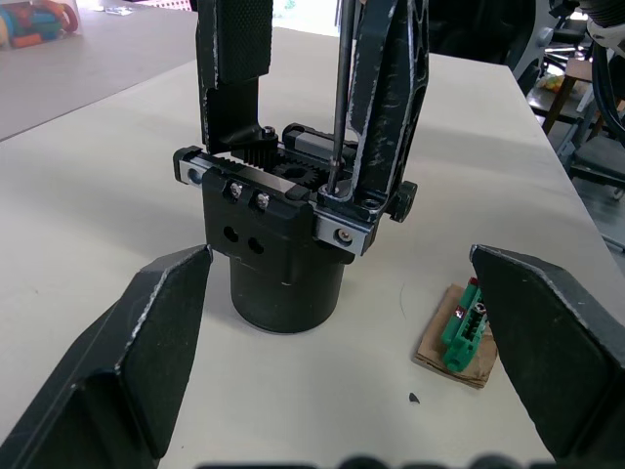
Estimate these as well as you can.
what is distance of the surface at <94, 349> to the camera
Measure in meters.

0.060

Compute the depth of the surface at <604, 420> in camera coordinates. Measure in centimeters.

5.9

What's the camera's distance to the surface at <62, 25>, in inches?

18.2

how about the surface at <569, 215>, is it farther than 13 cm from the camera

yes

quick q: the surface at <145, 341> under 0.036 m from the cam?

no

